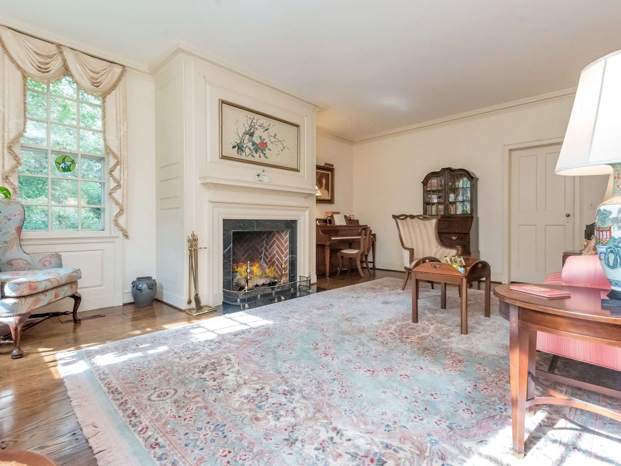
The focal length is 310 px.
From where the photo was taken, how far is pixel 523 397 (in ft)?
3.92

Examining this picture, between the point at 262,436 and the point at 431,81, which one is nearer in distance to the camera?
the point at 262,436

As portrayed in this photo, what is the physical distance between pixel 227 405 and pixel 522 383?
1323mm

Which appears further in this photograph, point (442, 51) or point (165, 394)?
point (442, 51)

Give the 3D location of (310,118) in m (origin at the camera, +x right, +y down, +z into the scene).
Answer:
(0.00, -1.83, 4.98)

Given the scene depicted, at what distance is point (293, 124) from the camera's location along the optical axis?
4.67 m

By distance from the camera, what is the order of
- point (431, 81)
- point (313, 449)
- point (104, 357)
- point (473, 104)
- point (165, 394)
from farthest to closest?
1. point (473, 104)
2. point (431, 81)
3. point (104, 357)
4. point (165, 394)
5. point (313, 449)

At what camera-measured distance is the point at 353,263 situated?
6478 mm

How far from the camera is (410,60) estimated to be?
3670 mm

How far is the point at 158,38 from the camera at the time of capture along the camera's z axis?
326cm

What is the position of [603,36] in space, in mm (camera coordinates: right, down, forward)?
(3030, -2024, 3198)

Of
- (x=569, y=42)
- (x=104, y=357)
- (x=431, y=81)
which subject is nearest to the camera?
(x=104, y=357)

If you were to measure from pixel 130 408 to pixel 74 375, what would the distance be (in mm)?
662

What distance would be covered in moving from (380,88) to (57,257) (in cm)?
432

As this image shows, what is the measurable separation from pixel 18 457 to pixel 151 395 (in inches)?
48.0

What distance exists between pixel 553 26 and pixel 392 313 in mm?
3228

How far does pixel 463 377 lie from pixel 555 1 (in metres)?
3.22

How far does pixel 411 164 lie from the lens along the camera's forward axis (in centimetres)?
608

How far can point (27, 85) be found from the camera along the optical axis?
3118 mm

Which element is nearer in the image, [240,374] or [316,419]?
[316,419]

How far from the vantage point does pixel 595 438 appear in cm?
128

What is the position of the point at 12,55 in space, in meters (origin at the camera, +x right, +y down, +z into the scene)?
(-2.79, -1.66, 2.94)

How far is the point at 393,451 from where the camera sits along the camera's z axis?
1.24 m
